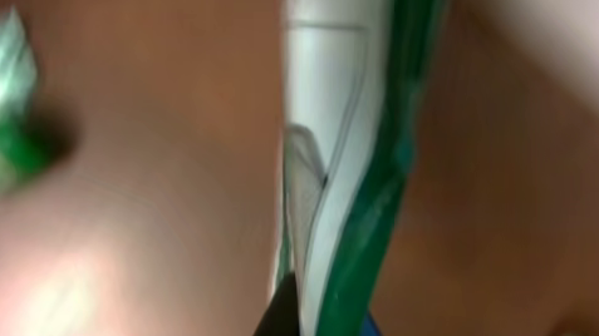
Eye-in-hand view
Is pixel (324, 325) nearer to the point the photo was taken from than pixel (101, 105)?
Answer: yes
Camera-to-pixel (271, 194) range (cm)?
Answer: 44 centimeters
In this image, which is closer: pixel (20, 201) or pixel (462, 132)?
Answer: pixel (20, 201)
